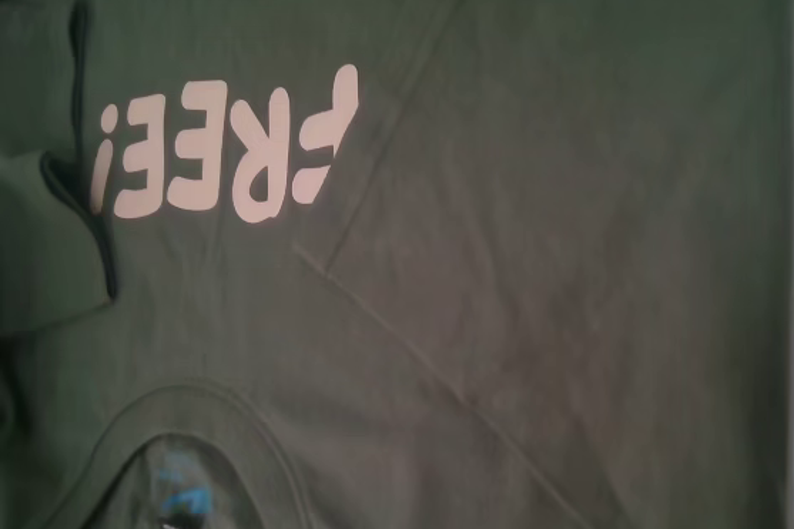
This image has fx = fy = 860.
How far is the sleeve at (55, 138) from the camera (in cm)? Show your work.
Actual size ~ 15.9 cm
Edges: (55, 7), (55, 322)
Apparent size = 322 - 7 = 315 px
Distance from the camera = focal length * actual size / apparent size = 860 * 15.9 / 315 = 43.4 cm
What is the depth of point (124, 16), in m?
0.403
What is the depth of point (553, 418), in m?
0.245
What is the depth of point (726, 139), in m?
0.220
